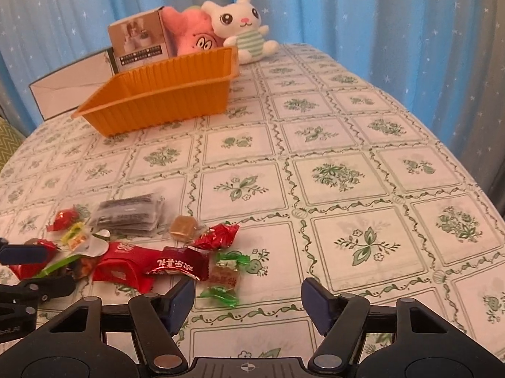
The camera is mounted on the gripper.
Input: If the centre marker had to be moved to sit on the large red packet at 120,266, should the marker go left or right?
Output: left
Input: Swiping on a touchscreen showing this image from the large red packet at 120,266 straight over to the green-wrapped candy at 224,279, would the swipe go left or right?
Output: right
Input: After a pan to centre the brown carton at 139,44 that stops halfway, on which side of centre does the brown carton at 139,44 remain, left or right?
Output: left
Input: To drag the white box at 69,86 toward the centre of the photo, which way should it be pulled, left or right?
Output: right
